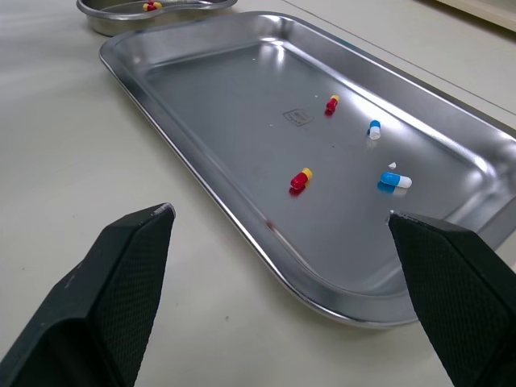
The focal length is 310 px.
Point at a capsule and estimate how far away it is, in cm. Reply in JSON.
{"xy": [393, 179], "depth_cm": 20.2}
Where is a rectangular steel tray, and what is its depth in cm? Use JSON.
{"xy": [235, 89], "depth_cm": 27.1}
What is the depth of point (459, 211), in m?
0.20
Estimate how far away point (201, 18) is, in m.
0.31
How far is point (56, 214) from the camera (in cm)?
16.8
